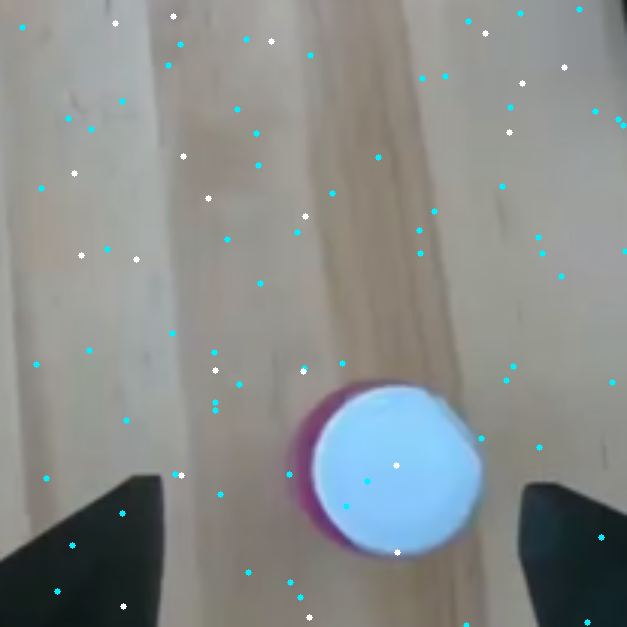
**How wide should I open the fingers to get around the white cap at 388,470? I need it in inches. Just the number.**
1

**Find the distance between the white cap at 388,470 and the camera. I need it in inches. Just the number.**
5

